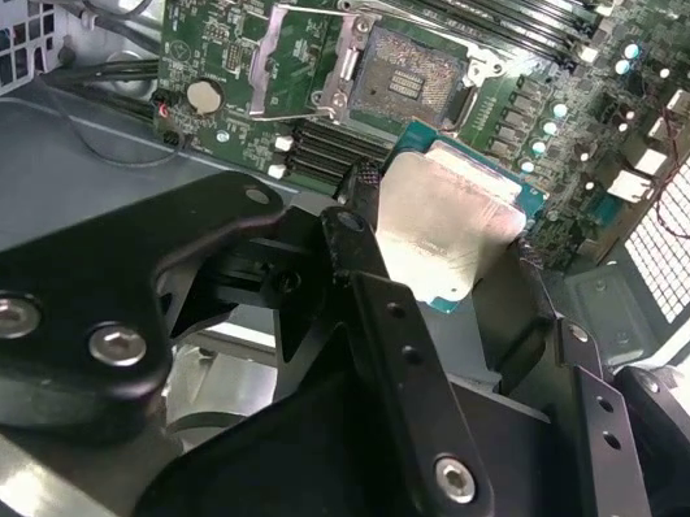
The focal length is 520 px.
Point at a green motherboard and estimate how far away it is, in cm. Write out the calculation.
Location: (539, 55)
Edges: (159, 107), (659, 107)
Apparent size = 659 - 159 = 500 px
Actual size: about 30.0 cm
Distance from the camera = focal length * actual size / apparent size = 520 * 30.0 / 500 = 31.2 cm
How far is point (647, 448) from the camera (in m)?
0.103
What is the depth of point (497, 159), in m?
0.336
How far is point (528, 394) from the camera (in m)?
0.107
